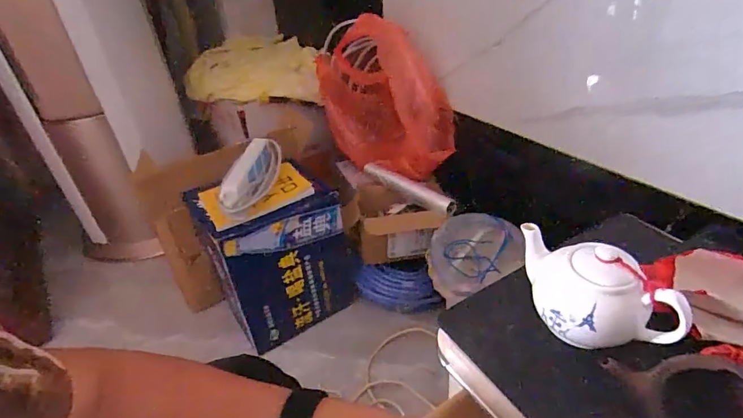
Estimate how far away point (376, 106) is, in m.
1.009
